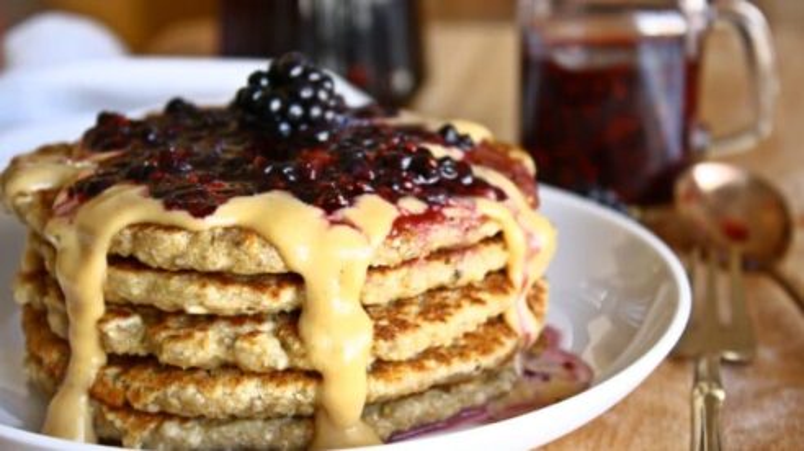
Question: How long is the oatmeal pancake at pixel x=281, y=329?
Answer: Approximately 106 mm.

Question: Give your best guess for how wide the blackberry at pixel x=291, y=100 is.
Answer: Close to 24 mm.

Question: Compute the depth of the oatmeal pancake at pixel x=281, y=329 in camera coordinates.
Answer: 407 mm or so.

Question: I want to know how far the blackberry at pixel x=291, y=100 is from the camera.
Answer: The depth is 458 mm.

